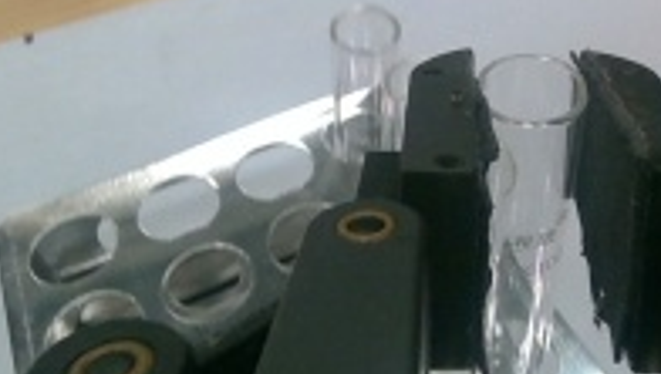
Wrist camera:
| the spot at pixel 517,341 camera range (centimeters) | 12.2 |
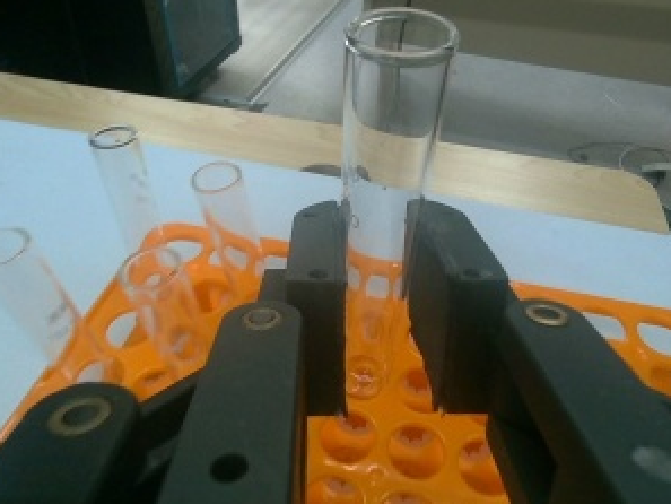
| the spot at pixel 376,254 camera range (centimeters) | 8.8 |
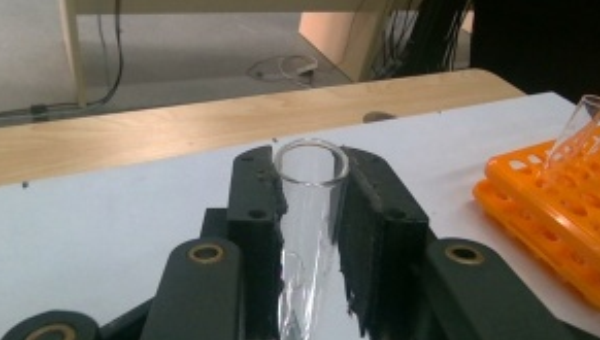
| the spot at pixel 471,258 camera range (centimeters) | 7.6 |
